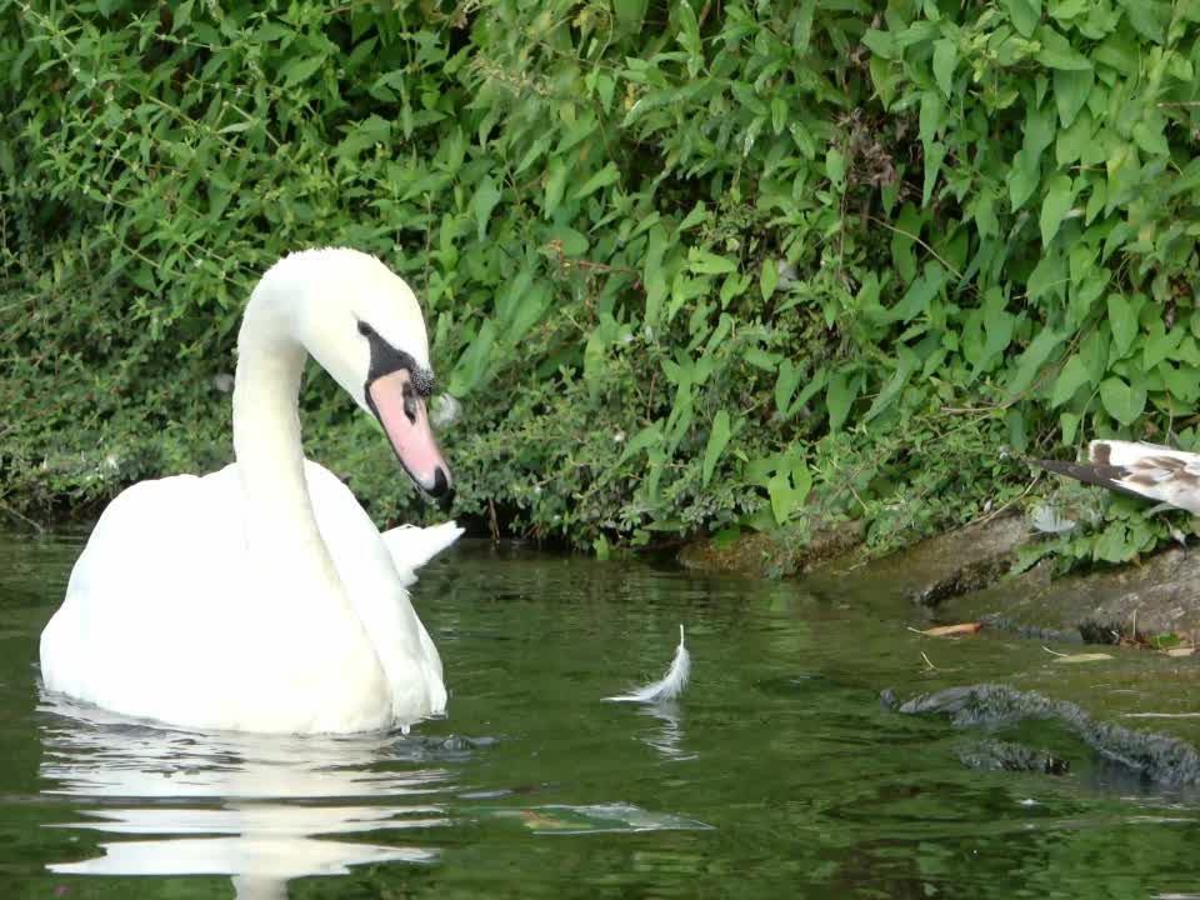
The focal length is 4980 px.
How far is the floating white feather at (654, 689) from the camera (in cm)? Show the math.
Edges: (606, 701), (684, 625)
Real size ≈ 24.0 cm
Size in the image = sqrt((684 - 606)^2 + (701 - 625)^2) = 109 px
Depth = focal length * real size / size in the image = 4980 * 24.0 / 109 = 1096.5 cm
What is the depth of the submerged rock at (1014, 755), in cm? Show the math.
Edges: (958, 753), (1069, 762)
Real size ≈ 21.0 cm
Size in the image = sqrt((1069 - 958)^2 + (762 - 753)^2) = 111 px
Depth = focal length * real size / size in the image = 4980 * 21.0 / 111 = 942.2 cm
